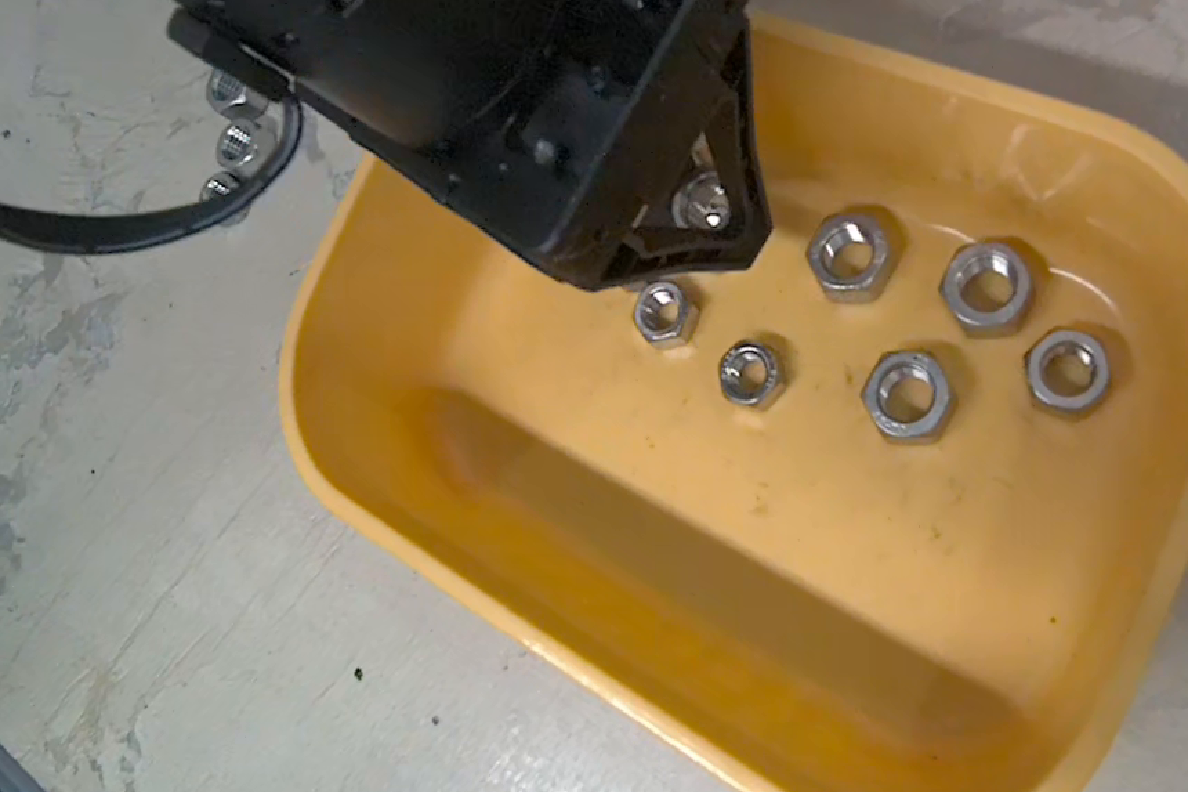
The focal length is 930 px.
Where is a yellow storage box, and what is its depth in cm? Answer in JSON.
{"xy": [1094, 727], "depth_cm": 18.9}
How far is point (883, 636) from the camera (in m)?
0.267
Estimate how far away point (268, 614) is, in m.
0.343
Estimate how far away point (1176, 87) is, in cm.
28.0
